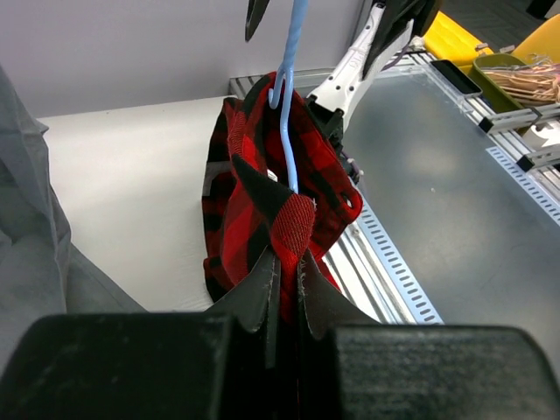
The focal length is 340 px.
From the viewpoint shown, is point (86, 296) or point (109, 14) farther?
point (109, 14)

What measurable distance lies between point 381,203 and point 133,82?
53.1 centimetres

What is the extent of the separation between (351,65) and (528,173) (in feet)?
1.600

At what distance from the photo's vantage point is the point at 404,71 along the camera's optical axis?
0.884 meters

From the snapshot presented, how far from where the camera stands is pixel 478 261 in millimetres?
555

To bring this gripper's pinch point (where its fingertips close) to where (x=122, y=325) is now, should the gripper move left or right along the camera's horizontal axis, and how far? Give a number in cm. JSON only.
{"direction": "left", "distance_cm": 1.7}

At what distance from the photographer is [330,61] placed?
83.2 cm

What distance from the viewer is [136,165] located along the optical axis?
1.879 feet

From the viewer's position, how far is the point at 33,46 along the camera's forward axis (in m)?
0.557

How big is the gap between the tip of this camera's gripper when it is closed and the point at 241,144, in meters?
0.053

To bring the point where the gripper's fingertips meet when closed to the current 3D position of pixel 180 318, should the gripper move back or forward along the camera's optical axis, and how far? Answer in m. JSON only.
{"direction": "back", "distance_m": 0.114}

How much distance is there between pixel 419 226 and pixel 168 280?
0.411 meters

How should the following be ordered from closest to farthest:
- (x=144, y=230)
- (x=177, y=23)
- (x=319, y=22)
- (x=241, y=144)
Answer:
(x=241, y=144) < (x=144, y=230) < (x=177, y=23) < (x=319, y=22)

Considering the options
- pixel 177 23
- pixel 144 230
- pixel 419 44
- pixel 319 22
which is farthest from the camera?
pixel 419 44

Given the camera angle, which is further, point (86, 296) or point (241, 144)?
point (86, 296)

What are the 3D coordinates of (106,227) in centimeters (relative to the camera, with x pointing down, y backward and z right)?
(2.5, -49.6, -26.0)

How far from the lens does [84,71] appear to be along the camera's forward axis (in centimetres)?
61.6

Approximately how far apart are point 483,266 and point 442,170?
0.695 ft

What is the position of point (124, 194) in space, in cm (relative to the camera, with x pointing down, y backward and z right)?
(-2.5, -53.5, -25.1)

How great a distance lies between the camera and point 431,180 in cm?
65.4

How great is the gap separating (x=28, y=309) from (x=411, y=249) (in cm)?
52.6

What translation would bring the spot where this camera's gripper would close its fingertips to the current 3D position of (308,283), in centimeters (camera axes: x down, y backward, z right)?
(0.2, 4.9, 0.6)

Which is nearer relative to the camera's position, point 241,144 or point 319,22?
point 241,144

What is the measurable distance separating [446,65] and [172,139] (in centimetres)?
76.0

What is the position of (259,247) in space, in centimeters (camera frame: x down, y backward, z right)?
(1.6, -15.3, -1.1)

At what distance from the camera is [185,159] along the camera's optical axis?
1.958 feet

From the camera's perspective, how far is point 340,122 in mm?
466
